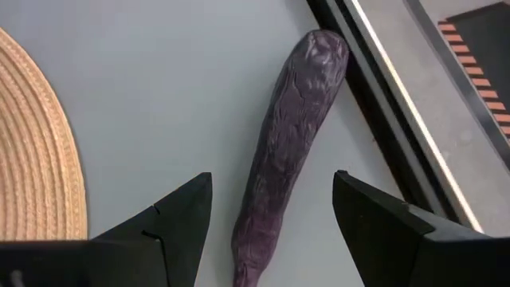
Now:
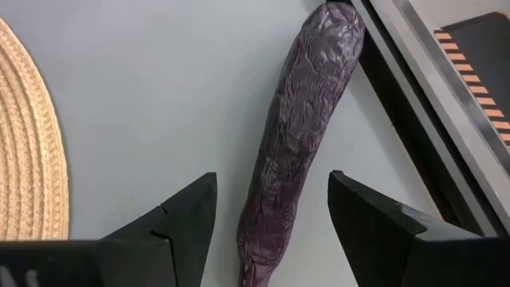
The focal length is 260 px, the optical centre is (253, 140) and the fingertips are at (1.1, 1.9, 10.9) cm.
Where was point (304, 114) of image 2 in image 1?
[290, 137]
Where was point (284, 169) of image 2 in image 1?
[272, 185]
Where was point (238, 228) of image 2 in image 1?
[233, 235]
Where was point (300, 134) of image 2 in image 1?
[287, 155]
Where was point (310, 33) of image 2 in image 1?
[297, 62]
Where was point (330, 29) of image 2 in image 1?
[315, 58]
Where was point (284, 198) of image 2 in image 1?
[271, 211]
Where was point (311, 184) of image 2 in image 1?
[295, 200]
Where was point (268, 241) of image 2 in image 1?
[258, 247]
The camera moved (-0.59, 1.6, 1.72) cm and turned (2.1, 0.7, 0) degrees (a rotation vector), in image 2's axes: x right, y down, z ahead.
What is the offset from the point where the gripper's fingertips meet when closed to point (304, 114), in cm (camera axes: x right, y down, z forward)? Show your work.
Match in image 1: (290, 137)
Lens distortion: small
Corrected for the turn = (290, 137) rotated by (-2.1, -0.7, 0) degrees = (287, 147)
Shift in y = 147 - 114 = 33 px
Pixels from centre = 147 - 140 = 7 px
Depth = (focal length · move down - pixels from centre · move ahead) / shift = (260 · 1.6 - 7 · 1.72) / 33 = (416 - 12.04) / 33 = 403.96 / 33 = 12.2 cm
Right of the camera = (x - centre x) · depth / focal length = (304 - 253) · 12.2 / 260 = 2.4 cm
Down from the camera = (y - centre y) · depth / focal length = (114 - 140) · 12.2 / 260 = -1.2 cm
From the fingertips = (right, down, depth) - fingertips = (2.4, -1.2, 12.2) - (1.1, 1.9, 10.9) = (1.3, -3.1, 1.3) cm
Would closing now pinch that exact spot? no
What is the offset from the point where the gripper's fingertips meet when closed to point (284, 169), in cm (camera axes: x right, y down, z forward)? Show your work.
Match in image 1: (272, 185)
Lens distortion: small
Corrected for the turn = (272, 185) rotated by (-2.1, -0.7, 0) degrees = (269, 195)
Shift in y = 195 - 169 = 26 px
Pixels from centre = 195 - 140 = 55 px
Depth = (focal length · move down - pixels from centre · move ahead) / shift = (260 · 1.6 - 55 · 1.72) / 26 = (416 - 94.6) / 26 = 321.4 / 26 = 12.4 cm
Right of the camera = (x - centre x) · depth / focal length = (284 - 253) · 12.4 / 260 = 1.5 cm
Down from the camera = (y - centre y) · depth / focal length = (169 - 140) · 12.4 / 260 = 1.4 cm
From the fingertips = (right, down, depth) - fingertips = (1.5, 1.4, 12.4) - (1.1, 1.9, 10.9) = (0.4, -0.5, 1.5) cm
Would closing now pinch that exact spot? maybe
